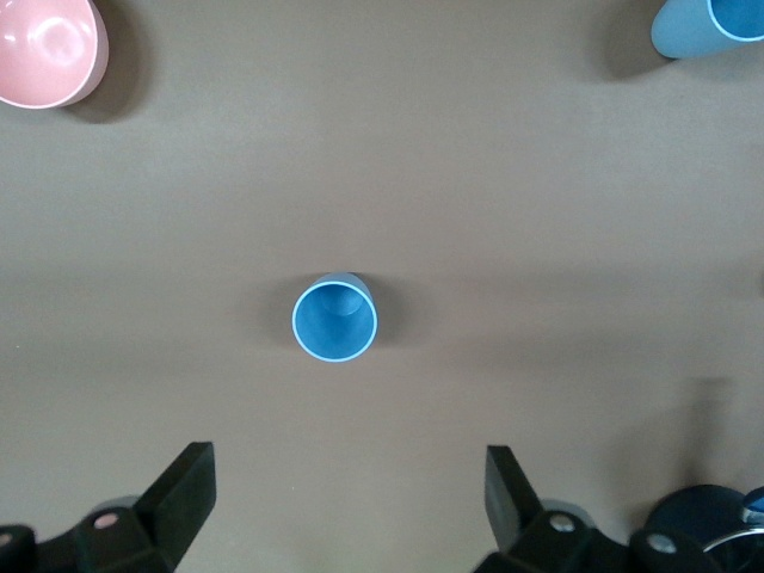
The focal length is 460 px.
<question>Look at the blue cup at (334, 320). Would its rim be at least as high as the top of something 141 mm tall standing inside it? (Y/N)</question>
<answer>N</answer>
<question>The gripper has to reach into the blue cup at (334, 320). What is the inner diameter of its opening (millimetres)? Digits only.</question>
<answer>73</answer>
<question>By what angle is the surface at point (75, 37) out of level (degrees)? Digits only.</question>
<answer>5</answer>
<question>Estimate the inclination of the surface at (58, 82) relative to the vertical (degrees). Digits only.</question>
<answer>70</answer>
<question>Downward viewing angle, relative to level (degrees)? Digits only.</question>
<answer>76</answer>
